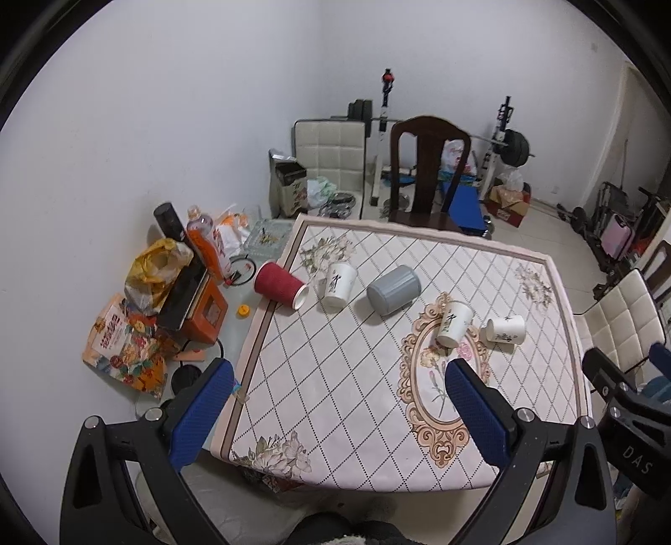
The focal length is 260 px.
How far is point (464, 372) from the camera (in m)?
0.101
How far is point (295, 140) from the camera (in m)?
1.299
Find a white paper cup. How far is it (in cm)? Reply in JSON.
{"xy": [457, 317], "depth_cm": 50.7}
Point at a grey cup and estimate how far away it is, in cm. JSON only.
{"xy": [399, 286], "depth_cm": 54.3}
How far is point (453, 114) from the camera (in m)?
1.738
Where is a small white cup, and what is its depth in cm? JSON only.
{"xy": [341, 275], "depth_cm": 58.1}
